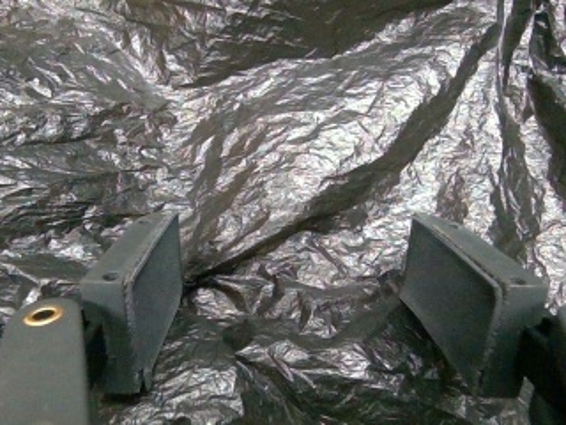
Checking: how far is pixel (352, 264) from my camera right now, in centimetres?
Maybe 12.0 centimetres.
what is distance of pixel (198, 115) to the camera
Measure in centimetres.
Looks like 13.9 centimetres.
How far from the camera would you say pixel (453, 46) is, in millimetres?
Approximately 149 millimetres.
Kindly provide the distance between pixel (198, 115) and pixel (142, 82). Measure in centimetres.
Roughly 2.8 centimetres.
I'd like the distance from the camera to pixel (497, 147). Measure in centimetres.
I'd estimate 13.6 centimetres.
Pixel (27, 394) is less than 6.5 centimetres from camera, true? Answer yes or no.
Yes
